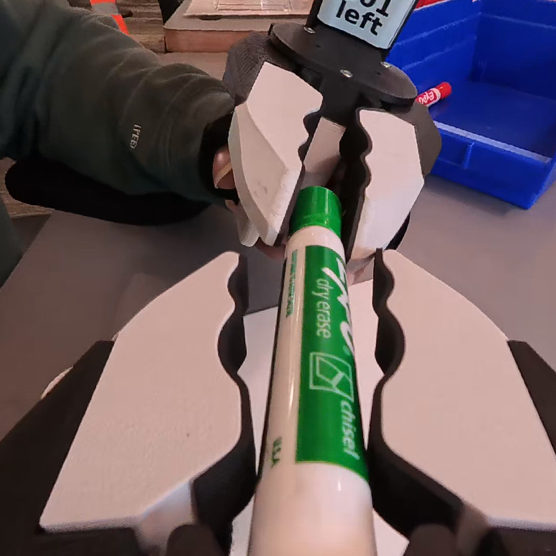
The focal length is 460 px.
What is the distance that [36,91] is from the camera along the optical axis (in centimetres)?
36.2

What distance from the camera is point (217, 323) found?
0.326 ft

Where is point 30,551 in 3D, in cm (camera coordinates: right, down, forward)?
(-3.1, 3.5, 6.1)

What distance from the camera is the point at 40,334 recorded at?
286 mm

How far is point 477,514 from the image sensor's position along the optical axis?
6.0cm

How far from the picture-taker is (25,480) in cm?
7.0

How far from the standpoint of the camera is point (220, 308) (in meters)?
0.104

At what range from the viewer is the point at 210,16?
771mm

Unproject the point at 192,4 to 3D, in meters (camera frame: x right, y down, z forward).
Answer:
(-0.140, -0.467, 0.820)

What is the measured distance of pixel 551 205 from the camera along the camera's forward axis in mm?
381

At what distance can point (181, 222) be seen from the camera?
1.219 feet
